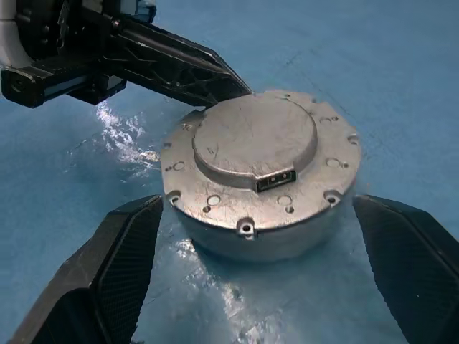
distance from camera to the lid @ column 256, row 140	0.12 m
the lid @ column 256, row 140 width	0.08 m
